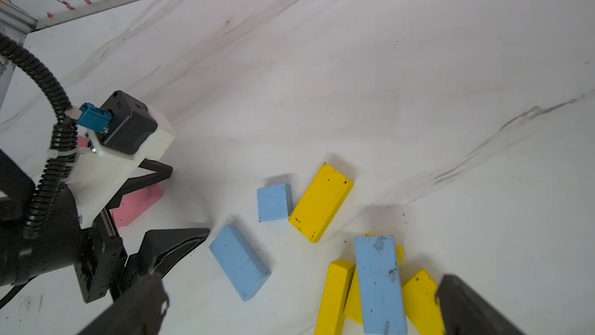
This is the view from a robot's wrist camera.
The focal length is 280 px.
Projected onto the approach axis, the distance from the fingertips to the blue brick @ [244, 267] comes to 11.8 cm.
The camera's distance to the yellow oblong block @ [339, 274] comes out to 21.4 cm.
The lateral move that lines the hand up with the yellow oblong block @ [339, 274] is 3.0 cm right.
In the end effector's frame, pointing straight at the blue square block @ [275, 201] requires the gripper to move down.
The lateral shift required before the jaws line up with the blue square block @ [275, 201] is 2.3 cm left.
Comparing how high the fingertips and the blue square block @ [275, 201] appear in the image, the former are lower.
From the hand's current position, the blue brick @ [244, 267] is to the left.
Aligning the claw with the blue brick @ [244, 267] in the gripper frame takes 5.0 cm left and 13.0 cm down.
